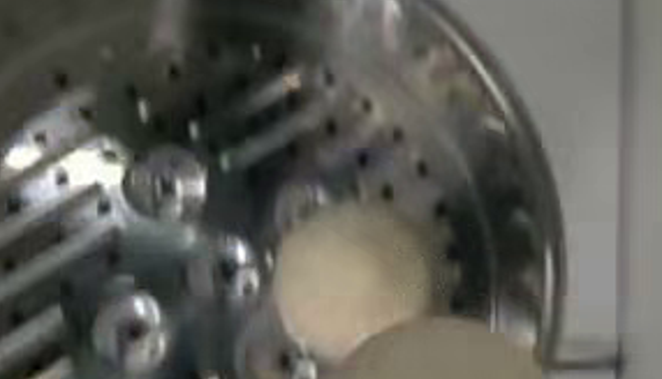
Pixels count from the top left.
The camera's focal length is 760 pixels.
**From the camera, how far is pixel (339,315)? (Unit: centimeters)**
33.8 cm

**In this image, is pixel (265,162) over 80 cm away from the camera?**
no

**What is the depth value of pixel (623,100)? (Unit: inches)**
24.7 in

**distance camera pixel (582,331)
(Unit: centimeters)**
55.0 cm

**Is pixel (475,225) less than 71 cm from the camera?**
yes

